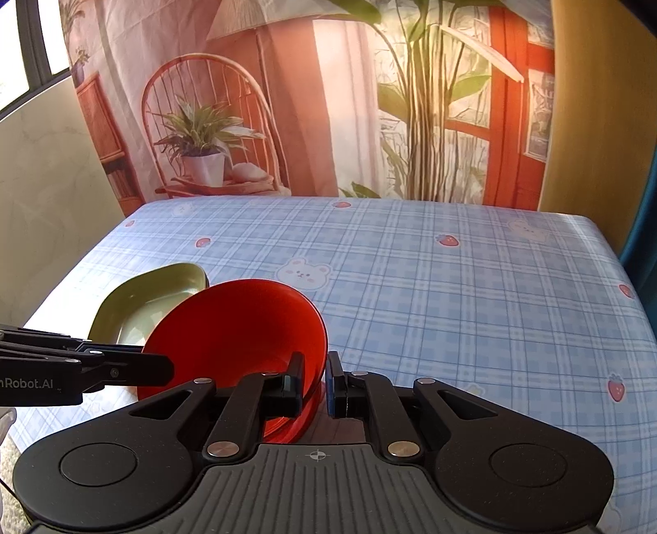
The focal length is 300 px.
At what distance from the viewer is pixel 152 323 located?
31.8 cm

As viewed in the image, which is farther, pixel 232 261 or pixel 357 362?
pixel 232 261

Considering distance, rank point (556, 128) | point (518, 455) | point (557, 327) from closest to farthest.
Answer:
point (518, 455)
point (557, 327)
point (556, 128)

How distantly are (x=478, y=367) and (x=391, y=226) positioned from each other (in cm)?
23.5

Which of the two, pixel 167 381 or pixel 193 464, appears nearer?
pixel 193 464

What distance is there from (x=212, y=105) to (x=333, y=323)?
0.54m

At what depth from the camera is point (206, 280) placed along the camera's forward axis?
313 millimetres

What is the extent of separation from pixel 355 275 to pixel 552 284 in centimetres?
23.7

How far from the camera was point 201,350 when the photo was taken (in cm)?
19.0

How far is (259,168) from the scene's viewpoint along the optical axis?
624 millimetres

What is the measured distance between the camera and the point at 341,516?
39 millimetres

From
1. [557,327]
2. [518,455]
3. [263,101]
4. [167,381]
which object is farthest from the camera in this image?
[263,101]

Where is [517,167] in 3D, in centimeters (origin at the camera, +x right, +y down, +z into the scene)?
(32.9, -19.0, 39.1)

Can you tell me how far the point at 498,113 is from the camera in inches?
14.01

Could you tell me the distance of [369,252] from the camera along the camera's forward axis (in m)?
0.37

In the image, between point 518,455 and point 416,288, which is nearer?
point 518,455

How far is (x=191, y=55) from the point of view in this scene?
0.47 m

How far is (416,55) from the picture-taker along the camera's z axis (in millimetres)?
350

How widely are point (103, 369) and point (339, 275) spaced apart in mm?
259

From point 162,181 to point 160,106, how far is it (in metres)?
0.24

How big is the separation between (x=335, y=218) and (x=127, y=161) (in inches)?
29.11

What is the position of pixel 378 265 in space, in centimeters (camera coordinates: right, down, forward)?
(7.4, -2.3, 35.0)

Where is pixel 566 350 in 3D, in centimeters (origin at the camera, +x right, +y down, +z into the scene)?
(24.0, 6.2, 21.5)
